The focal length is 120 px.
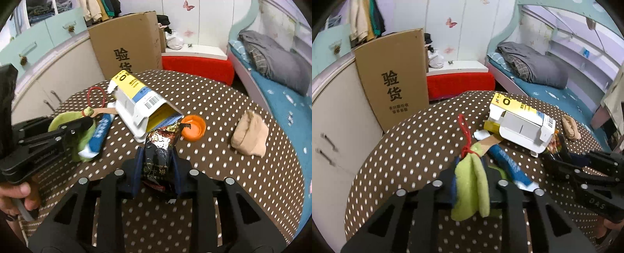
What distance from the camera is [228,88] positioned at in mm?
181

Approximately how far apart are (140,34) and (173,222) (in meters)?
0.822

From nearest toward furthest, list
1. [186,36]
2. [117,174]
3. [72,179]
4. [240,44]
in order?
[117,174], [72,179], [240,44], [186,36]

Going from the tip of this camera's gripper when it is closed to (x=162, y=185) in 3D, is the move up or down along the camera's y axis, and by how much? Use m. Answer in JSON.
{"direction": "down", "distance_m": 0.021}

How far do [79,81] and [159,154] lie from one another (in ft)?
2.658

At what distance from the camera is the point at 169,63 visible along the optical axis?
1.081 meters

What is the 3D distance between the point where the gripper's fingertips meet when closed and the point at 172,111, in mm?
55

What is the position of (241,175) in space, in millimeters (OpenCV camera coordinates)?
(94, 62, 98)

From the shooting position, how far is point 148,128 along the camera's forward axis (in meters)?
0.144

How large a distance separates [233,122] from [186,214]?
128mm

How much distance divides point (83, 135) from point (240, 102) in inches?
9.28

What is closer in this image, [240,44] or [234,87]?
[240,44]

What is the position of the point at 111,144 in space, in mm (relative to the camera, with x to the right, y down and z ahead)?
(-57, 31, 144)

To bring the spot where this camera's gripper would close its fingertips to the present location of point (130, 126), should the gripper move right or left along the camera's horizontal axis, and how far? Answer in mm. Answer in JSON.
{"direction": "left", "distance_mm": 32}

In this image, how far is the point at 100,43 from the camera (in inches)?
25.60

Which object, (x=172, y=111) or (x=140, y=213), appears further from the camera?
(x=172, y=111)

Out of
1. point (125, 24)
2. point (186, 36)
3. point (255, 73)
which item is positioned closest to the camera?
point (125, 24)

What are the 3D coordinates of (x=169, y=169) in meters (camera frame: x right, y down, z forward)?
(0.011, 0.042, 0.096)

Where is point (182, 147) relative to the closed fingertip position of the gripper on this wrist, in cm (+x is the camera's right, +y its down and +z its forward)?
(2.8, -0.6, 0.2)

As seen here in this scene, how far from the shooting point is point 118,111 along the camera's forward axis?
0.158 metres

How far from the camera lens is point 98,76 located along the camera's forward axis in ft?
2.781

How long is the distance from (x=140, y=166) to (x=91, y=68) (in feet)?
2.991

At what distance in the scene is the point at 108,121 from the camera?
15.2 centimetres

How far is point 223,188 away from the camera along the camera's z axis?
0.060m

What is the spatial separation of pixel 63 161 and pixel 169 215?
0.160m

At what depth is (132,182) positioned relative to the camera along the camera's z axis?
70 millimetres
